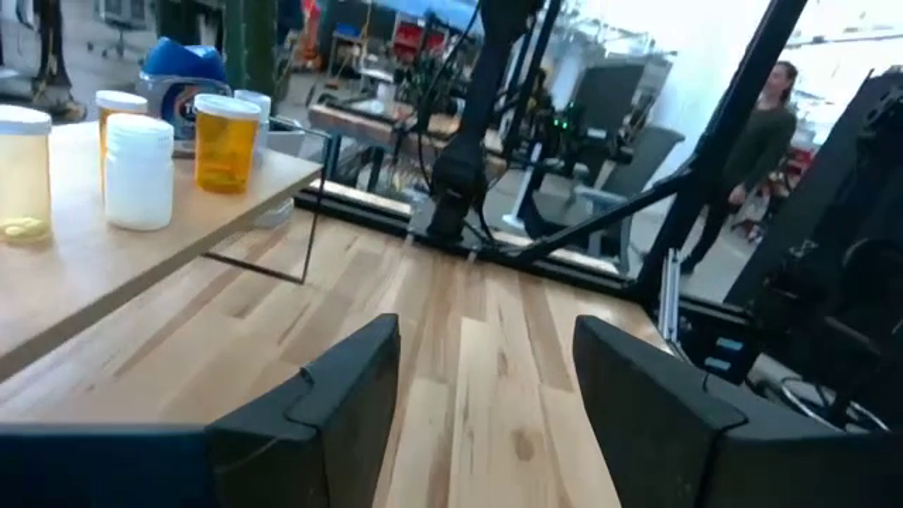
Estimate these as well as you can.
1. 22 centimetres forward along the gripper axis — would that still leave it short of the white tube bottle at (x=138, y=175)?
No
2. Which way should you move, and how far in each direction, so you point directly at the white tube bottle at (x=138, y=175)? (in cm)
left by 18.5, up by 1.3
